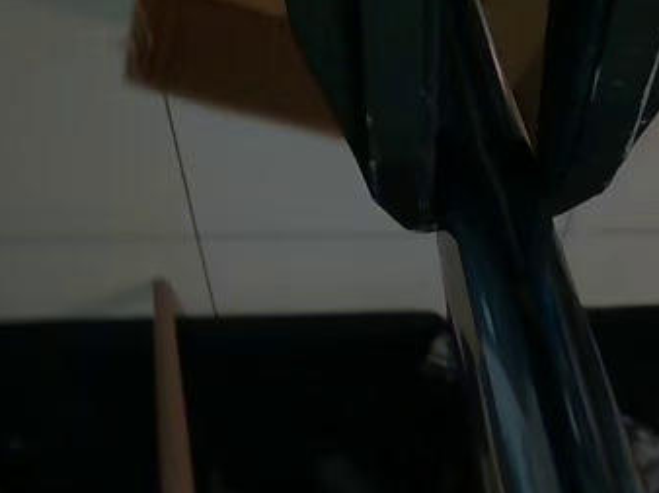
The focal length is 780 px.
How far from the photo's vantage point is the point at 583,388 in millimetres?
83

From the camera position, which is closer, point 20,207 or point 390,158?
point 390,158

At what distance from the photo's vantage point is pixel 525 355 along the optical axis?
84 millimetres

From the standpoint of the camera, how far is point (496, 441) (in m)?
0.084

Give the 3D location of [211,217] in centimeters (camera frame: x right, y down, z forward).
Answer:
(-14.7, -3.6, 101.2)

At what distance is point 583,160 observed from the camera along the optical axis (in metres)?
0.090

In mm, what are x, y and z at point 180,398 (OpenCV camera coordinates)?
(-195, 202, 1036)

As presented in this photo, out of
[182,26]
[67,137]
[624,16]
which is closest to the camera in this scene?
[624,16]

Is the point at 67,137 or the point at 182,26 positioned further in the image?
the point at 67,137

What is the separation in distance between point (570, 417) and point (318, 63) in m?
0.046

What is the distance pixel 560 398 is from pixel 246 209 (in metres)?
0.934

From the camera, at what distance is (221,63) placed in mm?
720

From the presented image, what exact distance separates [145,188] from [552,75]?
922 mm

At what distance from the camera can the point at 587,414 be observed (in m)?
0.081

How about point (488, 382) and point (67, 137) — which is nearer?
point (488, 382)

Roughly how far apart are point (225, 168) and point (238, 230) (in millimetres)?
108

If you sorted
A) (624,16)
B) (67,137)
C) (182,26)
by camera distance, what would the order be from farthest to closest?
(67,137), (182,26), (624,16)

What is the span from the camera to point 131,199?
98.7 cm

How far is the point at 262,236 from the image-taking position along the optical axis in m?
1.042

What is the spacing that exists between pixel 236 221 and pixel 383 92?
3.111 feet

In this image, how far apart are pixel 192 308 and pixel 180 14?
51.3 cm

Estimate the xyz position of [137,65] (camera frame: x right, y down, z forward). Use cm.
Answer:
(-15.7, -14.9, 67.1)

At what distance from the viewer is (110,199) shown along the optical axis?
3.235ft
